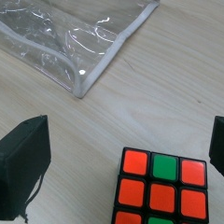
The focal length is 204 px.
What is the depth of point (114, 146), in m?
0.195
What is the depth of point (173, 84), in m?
0.231
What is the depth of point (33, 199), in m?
0.172
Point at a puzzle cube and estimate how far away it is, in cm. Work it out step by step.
Pixel: (162, 189)
Opposite edges: (117, 185), (206, 185)
Span in pixels = 206 - 117 = 89 px
Real span: about 5.6 cm
Depth = focal length * real span / span in pixels = 204 * 5.6 / 89 = 12.8 cm
